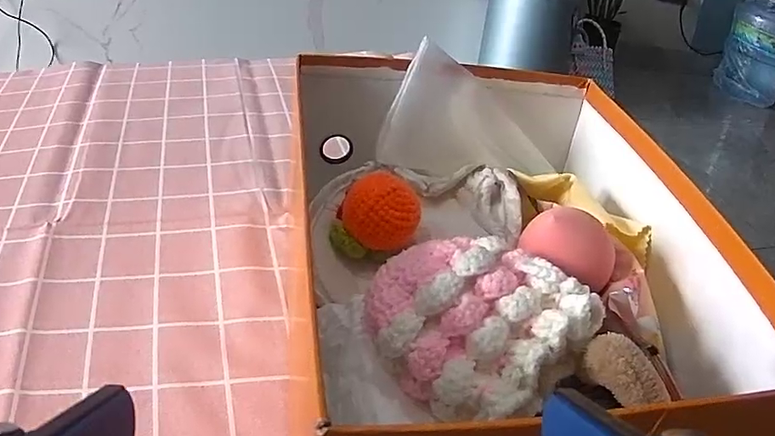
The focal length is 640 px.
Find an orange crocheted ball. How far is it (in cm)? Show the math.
Location: (381, 212)
Edges: (345, 193), (417, 229)
Size in pixels = √((417 − 345)² + (229 − 193)²) = 80 px
Real size ≈ 4.2 cm
Distance = focal length × real size ÷ size in pixels = 640 × 4.2 ÷ 80 = 33.6 cm
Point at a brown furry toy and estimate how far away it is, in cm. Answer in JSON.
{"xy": [628, 371], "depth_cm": 23.3}
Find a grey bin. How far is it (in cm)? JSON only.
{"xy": [530, 10], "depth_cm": 147.1}
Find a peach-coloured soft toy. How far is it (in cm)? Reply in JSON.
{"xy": [568, 244], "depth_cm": 30.2}
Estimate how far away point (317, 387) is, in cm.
17.6
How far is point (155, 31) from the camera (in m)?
1.529
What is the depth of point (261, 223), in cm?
44.6
